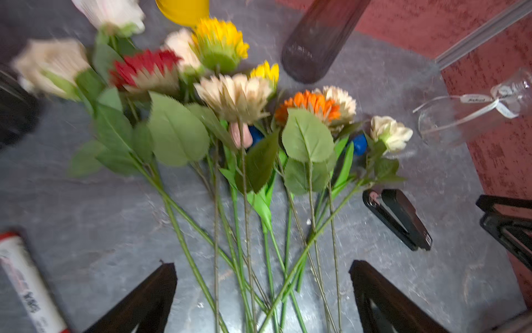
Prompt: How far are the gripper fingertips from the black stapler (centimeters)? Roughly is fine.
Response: 34 cm

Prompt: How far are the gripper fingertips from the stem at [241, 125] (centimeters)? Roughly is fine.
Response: 18 cm

